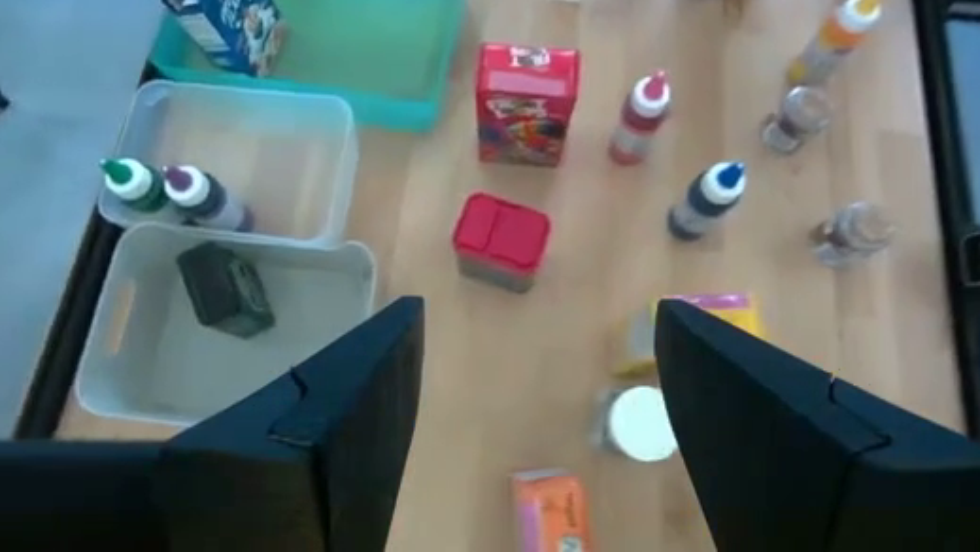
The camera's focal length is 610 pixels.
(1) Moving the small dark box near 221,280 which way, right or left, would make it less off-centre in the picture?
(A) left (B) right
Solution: (B) right
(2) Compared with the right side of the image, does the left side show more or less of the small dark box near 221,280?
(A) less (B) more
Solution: (B) more
